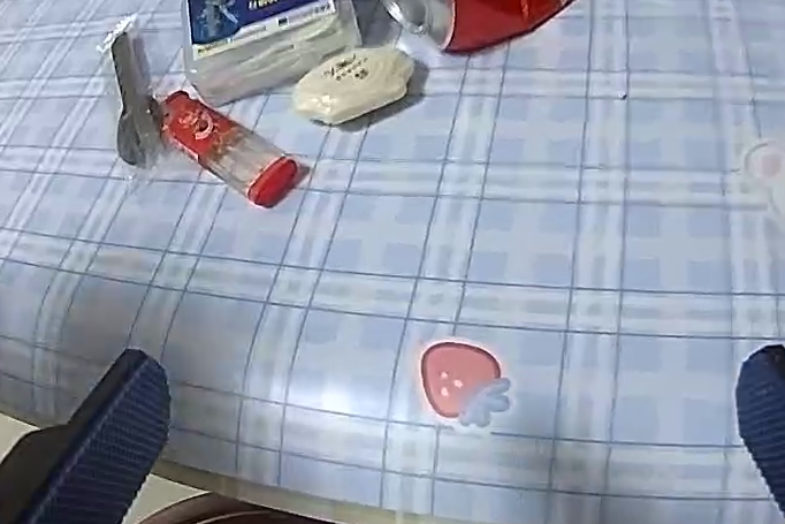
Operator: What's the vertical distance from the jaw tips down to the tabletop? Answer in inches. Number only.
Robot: 3.2
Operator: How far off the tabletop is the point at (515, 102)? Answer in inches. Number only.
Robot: 0.0
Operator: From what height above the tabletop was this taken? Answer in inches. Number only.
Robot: 8.0
